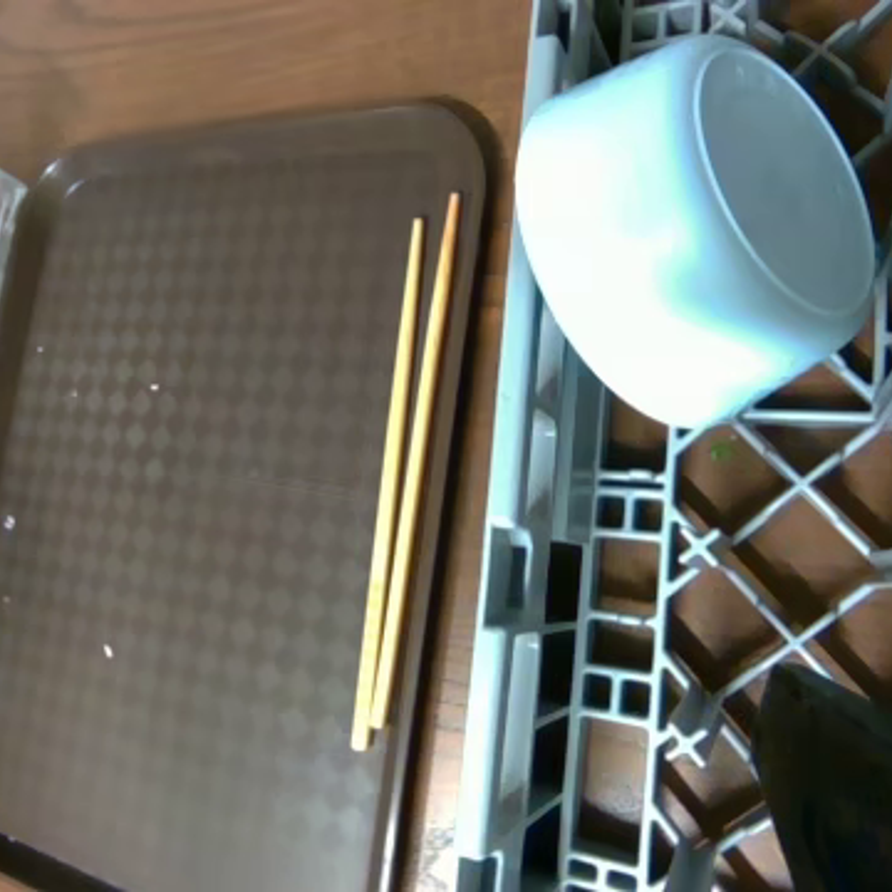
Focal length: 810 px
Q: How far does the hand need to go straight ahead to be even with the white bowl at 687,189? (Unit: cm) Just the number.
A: 13.8
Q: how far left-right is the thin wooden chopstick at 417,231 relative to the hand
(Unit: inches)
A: right by 1.2
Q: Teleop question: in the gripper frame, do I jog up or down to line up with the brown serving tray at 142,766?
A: down
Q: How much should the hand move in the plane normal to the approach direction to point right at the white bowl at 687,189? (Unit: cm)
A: right by 8.5 / up by 4.5
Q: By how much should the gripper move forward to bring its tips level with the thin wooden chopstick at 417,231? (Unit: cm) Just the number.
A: 31.0
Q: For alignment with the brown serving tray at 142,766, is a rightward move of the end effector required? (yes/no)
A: No
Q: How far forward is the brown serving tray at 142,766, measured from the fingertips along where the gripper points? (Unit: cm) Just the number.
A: 22.5
